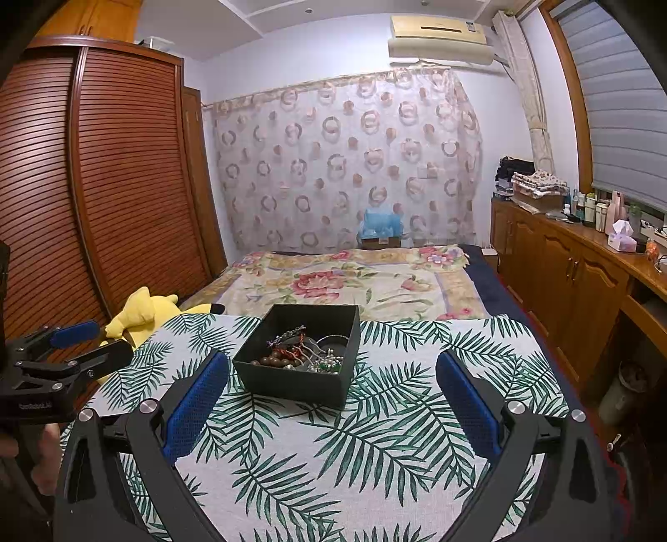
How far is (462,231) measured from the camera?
194.5cm

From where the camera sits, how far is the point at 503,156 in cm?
161.5

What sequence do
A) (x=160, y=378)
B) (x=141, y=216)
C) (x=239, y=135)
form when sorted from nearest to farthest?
(x=160, y=378) → (x=141, y=216) → (x=239, y=135)

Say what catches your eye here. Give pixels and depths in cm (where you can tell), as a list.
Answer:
- black open box (302, 355): 32.3 cm
- yellow plush toy (146, 310): 64.0 cm
- wooden wardrobe (104, 187)
- palm-leaf tablecloth (375, 430): 23.0 cm

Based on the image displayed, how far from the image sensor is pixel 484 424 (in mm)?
63

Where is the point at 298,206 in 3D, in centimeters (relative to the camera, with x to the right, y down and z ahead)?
(-29.6, -65.0, 214.6)

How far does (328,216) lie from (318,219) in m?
0.091

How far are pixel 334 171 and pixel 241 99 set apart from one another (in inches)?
44.93

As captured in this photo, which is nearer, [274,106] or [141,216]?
[141,216]

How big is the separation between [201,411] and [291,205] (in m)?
2.214

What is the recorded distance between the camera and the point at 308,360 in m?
0.308

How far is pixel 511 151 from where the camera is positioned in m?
1.568

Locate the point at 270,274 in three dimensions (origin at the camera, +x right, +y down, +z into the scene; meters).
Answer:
(-0.342, -0.041, 1.397)

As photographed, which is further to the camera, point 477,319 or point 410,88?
point 410,88

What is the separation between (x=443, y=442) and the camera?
19.9cm

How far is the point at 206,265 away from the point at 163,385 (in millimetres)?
1240

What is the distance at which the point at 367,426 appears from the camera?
23.6 centimetres

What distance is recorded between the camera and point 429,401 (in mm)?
249
